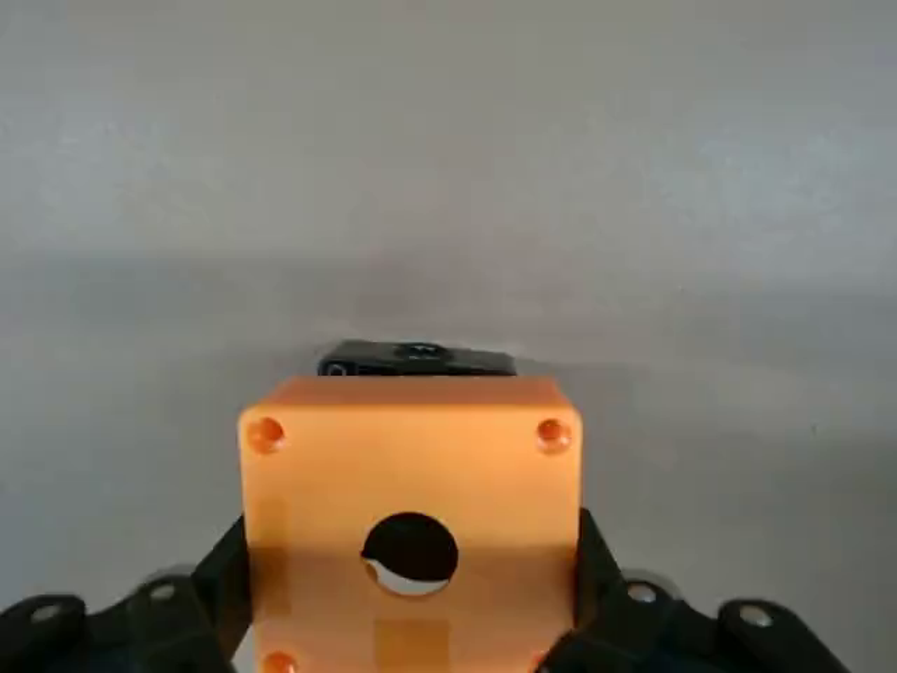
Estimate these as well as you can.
Question: What is the remaining forward travel for the fingers to reach the black block @ x=416, y=359? Report lengths in metres. Use a full sentence.
Answer: In the pointing direction, the distance still to close between the jaws and the black block @ x=416, y=359 is 0.044 metres.

Question: Relative to my fingertips, how far to the side is the black block @ x=416, y=359? Report lengths in metres. Use a full sentence.
Answer: Taken left-right from the claw, the black block @ x=416, y=359 is located 0.005 metres left.

